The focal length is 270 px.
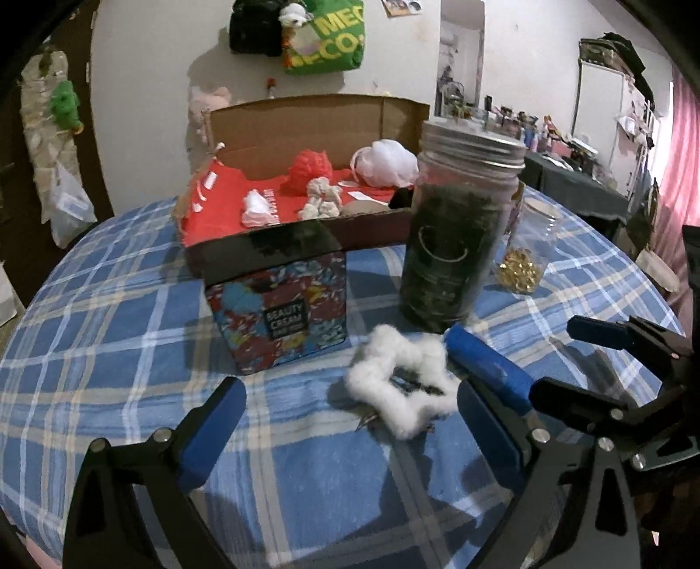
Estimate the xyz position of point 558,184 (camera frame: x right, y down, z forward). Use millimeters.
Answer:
(816, -467, 738)

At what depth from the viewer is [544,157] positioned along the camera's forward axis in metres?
0.943

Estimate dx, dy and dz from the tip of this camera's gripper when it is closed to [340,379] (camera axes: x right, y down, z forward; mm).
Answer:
(-6, 7, 14)

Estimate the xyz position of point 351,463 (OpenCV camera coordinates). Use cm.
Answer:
(0.0, 7.5, 11.1)

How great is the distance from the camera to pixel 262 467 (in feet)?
0.348

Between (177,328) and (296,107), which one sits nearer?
(177,328)

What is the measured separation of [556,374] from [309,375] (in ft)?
0.550

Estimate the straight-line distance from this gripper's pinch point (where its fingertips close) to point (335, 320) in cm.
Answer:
3.3

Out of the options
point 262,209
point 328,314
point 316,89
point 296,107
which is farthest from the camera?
point 316,89

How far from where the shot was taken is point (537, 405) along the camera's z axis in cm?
10.0

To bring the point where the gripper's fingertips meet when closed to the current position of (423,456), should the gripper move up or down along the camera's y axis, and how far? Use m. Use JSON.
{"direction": "down", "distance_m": 0.040}

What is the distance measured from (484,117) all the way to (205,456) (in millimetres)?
1631

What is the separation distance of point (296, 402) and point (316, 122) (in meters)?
0.408

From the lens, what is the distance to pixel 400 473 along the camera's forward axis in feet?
0.350

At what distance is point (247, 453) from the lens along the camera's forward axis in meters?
0.110

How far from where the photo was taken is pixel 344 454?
0.114 m

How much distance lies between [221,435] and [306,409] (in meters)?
0.056

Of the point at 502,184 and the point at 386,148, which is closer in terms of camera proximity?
the point at 502,184

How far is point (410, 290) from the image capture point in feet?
0.554

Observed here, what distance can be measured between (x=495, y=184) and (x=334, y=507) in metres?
0.165

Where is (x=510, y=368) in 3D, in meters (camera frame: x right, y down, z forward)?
(0.093, 0.038, 0.132)

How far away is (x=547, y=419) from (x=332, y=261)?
15.7cm

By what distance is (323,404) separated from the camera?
0.438 ft

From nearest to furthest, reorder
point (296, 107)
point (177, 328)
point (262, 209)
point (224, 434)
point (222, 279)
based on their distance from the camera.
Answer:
point (224, 434), point (222, 279), point (177, 328), point (262, 209), point (296, 107)

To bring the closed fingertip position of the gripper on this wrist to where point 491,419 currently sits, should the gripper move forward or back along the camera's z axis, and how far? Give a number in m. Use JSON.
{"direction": "back", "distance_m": 0.054}

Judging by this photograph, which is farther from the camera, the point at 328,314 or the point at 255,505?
the point at 328,314

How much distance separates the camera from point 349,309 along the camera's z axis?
0.187 metres
